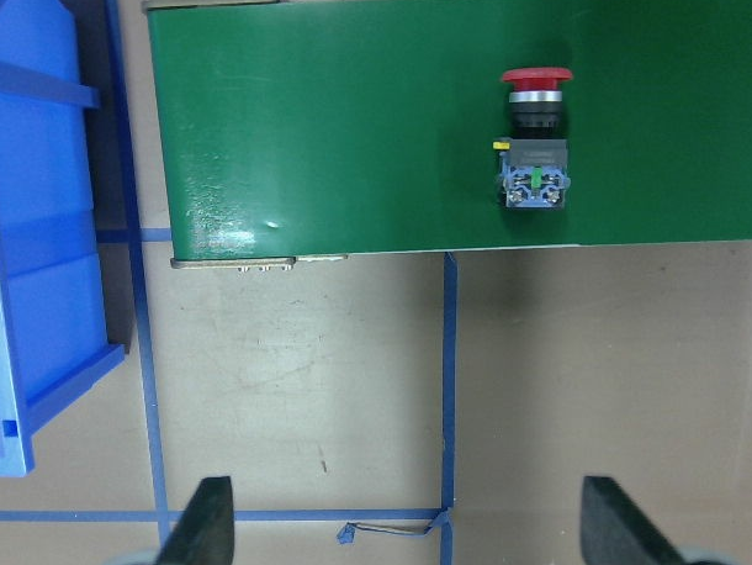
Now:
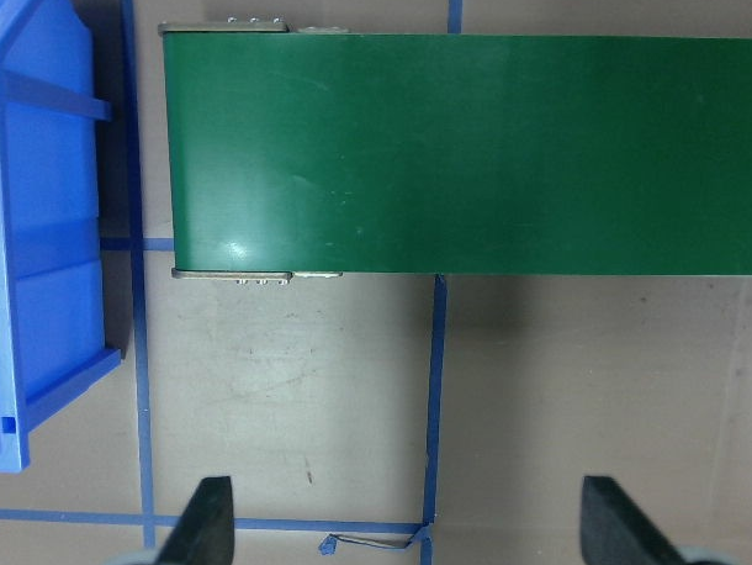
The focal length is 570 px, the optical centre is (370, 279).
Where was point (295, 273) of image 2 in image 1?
[298, 257]
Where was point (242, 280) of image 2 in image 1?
[244, 268]
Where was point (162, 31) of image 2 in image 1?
[145, 8]
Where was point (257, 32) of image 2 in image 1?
[245, 4]
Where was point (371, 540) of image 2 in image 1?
[390, 527]
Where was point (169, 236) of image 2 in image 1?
[167, 225]
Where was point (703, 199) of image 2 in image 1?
[725, 160]
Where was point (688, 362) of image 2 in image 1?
[711, 332]
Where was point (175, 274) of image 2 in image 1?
[175, 264]
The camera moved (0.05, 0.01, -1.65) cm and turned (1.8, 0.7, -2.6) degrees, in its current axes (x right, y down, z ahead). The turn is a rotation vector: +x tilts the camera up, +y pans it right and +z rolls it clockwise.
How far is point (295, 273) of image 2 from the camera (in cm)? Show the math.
Match in image 1: (298, 257)
Lens distortion: small
With the camera's turn undone = (298, 257) rotated by (-1.8, -0.7, 2.6) degrees = (292, 271)
Shift in x = 292 − 295 = -3 px, too small to triangulate
Estimated depth ≈ 38.3 cm
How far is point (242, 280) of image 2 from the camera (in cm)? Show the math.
Match in image 1: (244, 268)
Lens distortion: small
With the camera's turn undone = (244, 268) rotated by (-1.8, -0.7, 2.6) degrees = (237, 280)
Shift in x = 237 − 242 = -5 px, too small to triangulate
Estimated depth ≈ 38.9 cm
